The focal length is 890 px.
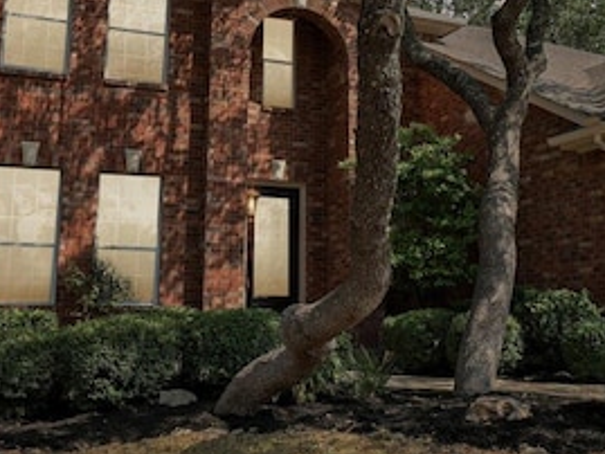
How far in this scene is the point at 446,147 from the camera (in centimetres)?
1439

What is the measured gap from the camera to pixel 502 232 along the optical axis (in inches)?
430

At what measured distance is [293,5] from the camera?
1543 cm

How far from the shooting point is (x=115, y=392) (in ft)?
31.8

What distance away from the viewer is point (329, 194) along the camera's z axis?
1570 cm

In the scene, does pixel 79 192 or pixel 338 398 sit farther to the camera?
pixel 79 192

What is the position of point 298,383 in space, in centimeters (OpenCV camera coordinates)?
(-3, 160, 946)

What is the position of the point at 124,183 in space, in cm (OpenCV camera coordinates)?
(-286, -73, 1472)

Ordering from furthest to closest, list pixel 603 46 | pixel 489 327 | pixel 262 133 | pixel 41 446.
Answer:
pixel 603 46, pixel 262 133, pixel 489 327, pixel 41 446

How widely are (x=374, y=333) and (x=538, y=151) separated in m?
4.19

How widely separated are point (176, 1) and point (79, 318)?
5.49 m

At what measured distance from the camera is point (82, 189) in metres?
14.4

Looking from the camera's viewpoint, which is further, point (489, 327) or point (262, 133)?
point (262, 133)

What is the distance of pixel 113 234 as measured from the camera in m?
14.6

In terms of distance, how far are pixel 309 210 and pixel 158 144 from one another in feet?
9.28

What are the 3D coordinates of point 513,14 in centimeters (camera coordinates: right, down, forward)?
(270, -271, 1101)

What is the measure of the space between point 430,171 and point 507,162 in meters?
2.90

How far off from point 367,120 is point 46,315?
7.47m

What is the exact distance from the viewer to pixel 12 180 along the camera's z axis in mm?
14081

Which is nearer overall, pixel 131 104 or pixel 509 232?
pixel 509 232

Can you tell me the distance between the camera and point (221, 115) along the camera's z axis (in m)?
14.9

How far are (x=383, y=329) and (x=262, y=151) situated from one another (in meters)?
3.85

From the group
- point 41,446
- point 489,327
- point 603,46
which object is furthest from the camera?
point 603,46
